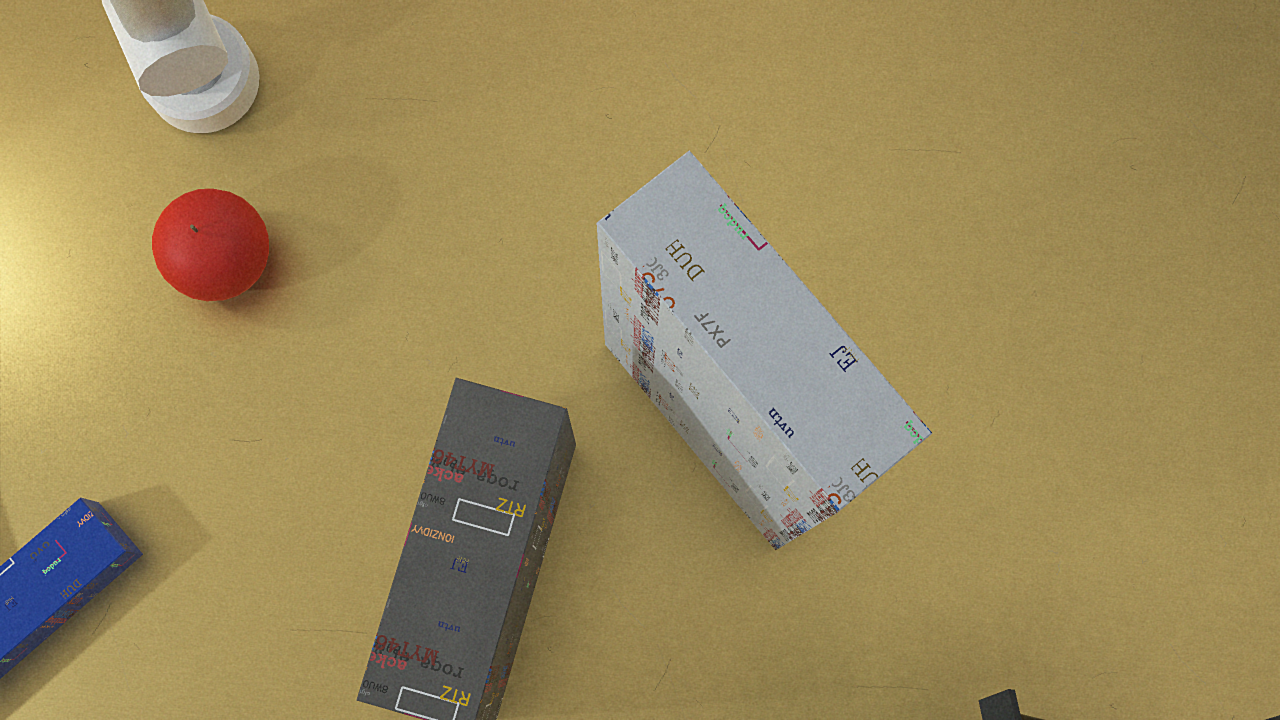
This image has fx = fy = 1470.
Between the point at (1022,431) and the box near (471,557), the greater distance from the camera belongs to the point at (1022,431).
Between the point at (383,679) and the point at (160,95), the greater distance from the camera belongs to the point at (160,95).
Seen from the camera, the point at (533,544) lies at a depth of 0.875 m.
The picture puts the point at (222,196) at a depth of 0.975 m.
